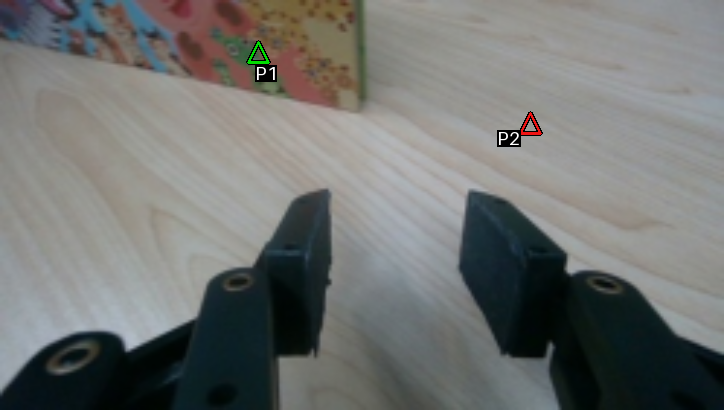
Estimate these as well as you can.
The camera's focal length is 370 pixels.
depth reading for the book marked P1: 0.18 meters
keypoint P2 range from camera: 0.18 meters
